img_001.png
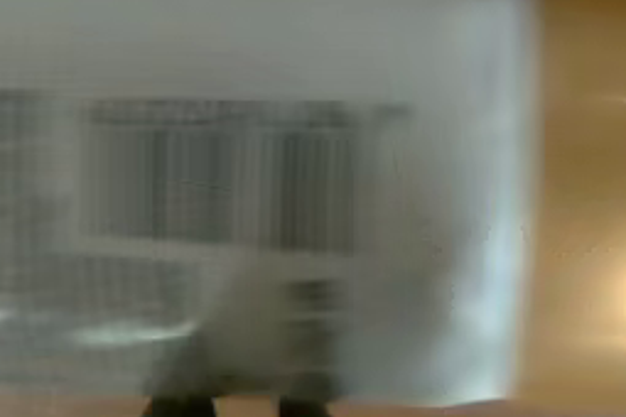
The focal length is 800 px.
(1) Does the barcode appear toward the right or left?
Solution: left
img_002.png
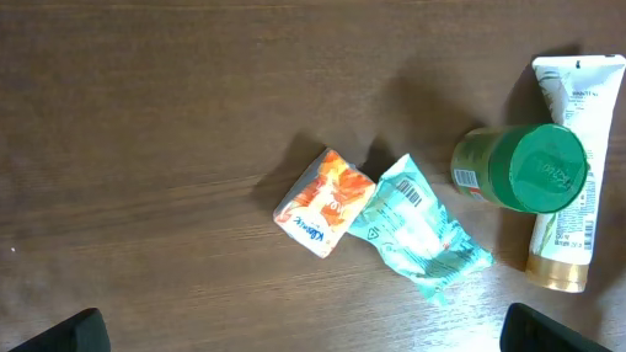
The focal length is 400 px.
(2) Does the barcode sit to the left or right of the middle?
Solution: right
